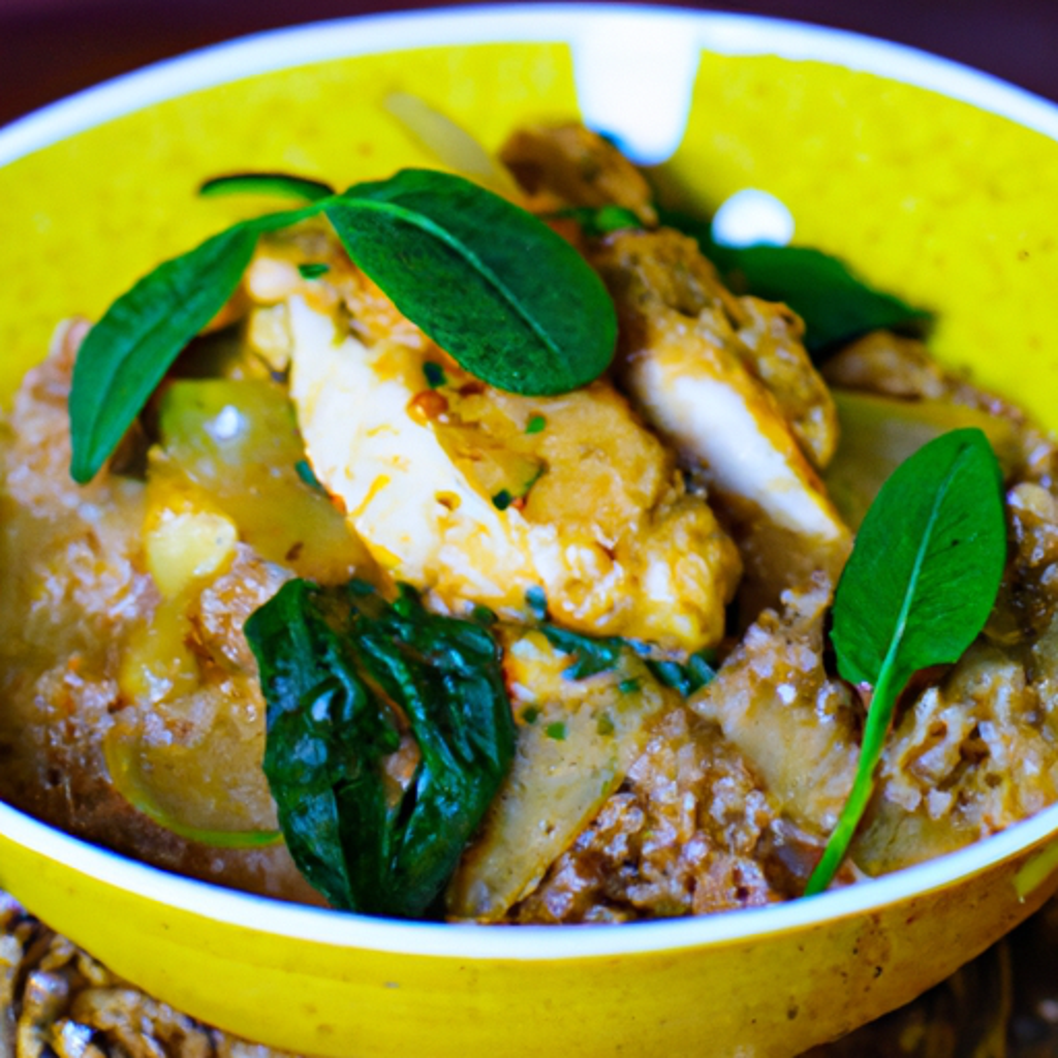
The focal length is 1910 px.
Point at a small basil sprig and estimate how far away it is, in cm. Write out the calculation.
Pixel: (418, 269)
Edge pixels: (83, 348), (587, 265)
Size in the image = √((587 - 83)² + (348 - 265)²) = 511 px
True size ≈ 6.3 cm
Depth = focal length · true size / size in the image = 1910 · 6.3 / 511 = 23.5 cm
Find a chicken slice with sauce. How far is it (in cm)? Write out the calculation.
Pixel: (496, 478)
Edge pixels: (249, 288), (724, 618)
Size in the image = √((724 - 249)² + (618 - 288)²) = 578 px
True size ≈ 7.2 cm
Depth = focal length · true size / size in the image = 1910 · 7.2 / 578 = 23.8 cm
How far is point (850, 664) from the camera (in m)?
0.225
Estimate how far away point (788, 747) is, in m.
0.228
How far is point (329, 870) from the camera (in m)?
0.215
